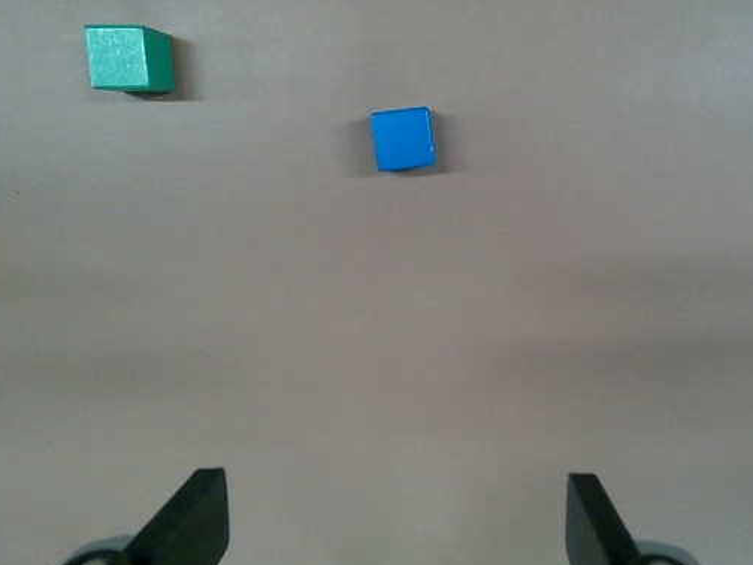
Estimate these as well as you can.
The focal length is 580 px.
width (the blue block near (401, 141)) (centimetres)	5.4
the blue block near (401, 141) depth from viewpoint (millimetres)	498
